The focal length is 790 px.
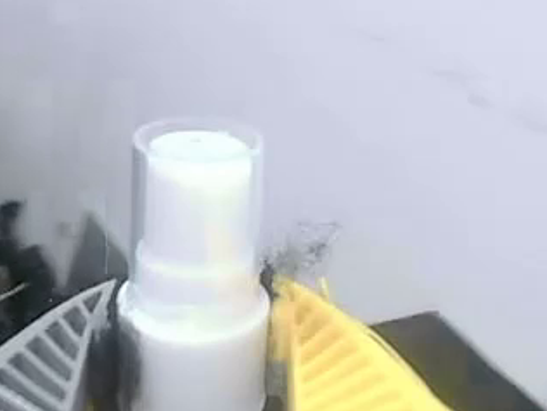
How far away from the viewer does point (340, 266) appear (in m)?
1.069

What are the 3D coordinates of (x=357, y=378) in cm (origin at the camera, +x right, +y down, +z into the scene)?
(1.1, 2.2, 10.2)

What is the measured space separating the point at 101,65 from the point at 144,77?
0.195 m

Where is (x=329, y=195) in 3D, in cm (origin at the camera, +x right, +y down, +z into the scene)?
(7.6, -1.4, 107.5)

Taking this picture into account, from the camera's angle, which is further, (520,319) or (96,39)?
(96,39)

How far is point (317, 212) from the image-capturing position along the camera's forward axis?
3.602 ft

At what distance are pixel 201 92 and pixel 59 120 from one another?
62.4 cm

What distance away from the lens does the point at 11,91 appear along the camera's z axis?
1.785 m

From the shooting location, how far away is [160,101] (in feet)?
4.704

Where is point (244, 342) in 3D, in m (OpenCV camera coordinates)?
(-0.004, 0.021, 0.121)

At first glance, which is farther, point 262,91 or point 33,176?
point 33,176

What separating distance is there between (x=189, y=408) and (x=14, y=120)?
181.4cm

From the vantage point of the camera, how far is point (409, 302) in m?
0.973

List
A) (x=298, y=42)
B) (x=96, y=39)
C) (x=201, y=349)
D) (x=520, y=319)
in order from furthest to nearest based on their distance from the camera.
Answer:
1. (x=96, y=39)
2. (x=298, y=42)
3. (x=520, y=319)
4. (x=201, y=349)

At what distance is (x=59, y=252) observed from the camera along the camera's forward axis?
5.976 feet

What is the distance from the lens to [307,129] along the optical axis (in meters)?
1.104

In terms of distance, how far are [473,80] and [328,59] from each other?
24.2 cm

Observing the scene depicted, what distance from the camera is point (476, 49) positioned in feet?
2.844

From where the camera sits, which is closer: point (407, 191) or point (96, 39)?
point (407, 191)

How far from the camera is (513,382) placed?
33.73 inches

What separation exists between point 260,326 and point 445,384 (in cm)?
74.6

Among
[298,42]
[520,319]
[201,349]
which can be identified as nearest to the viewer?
[201,349]
